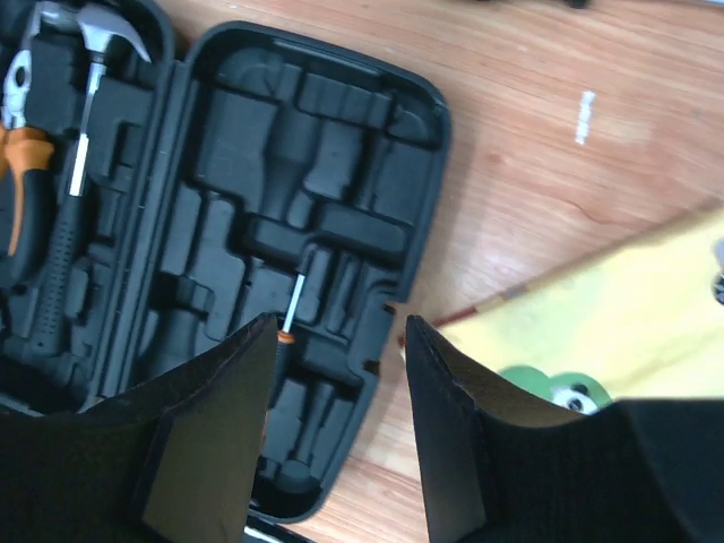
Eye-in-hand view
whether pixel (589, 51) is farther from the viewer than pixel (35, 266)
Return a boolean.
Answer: false
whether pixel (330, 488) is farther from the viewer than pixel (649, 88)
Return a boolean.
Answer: true
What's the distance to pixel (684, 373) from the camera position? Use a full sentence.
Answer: In this image, the depth of pixel (684, 373) is roughly 8.5 inches.
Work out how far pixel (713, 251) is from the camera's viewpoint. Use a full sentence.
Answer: Along the camera's viewing axis, pixel (713, 251) is 8.1 inches out.
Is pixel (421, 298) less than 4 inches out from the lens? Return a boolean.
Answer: false
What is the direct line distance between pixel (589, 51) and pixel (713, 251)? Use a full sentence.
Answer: As the crow flies, pixel (589, 51) to pixel (713, 251) is 4.5 inches.
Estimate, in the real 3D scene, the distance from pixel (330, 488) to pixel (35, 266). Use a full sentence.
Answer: The straight-line distance between pixel (330, 488) and pixel (35, 266) is 8.9 inches.
